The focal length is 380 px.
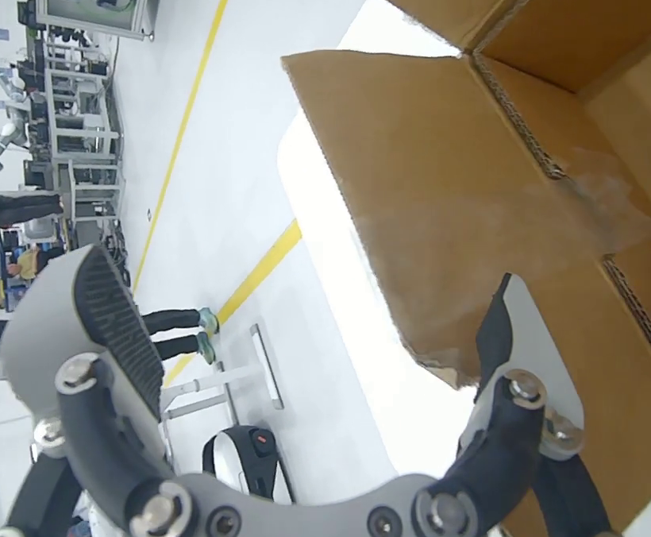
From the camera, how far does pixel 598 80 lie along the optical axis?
0.291m

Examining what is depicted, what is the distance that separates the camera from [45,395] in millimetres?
83

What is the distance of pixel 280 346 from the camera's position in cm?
191.3

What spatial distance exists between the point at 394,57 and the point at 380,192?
0.092 m

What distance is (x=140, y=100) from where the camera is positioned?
344.1 cm

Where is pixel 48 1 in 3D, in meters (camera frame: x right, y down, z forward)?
(-2.038, -1.969, 2.530)

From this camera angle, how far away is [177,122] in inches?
106.93

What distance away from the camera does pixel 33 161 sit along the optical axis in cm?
436.4

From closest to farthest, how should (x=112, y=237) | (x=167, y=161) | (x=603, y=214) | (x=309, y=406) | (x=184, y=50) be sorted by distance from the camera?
(x=603, y=214) → (x=309, y=406) → (x=184, y=50) → (x=167, y=161) → (x=112, y=237)

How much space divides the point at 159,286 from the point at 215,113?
1931mm

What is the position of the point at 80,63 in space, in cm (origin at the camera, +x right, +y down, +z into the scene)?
(-300.5, -251.7, 434.7)

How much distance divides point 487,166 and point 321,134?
0.086 meters

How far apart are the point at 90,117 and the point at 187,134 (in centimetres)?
252.7

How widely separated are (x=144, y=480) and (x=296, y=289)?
168.9cm

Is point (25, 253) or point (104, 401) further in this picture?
point (25, 253)

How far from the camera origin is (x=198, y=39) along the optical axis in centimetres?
229.7

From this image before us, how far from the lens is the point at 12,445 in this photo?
5049 mm

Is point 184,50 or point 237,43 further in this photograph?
point 184,50

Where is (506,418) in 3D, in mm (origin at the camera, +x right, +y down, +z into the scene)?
(37, 31, 79)

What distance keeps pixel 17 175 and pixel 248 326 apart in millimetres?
4581

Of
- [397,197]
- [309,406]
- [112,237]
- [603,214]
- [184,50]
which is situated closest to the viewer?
[397,197]

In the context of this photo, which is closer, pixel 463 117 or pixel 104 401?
pixel 104 401

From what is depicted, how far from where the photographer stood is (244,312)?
85.78 inches
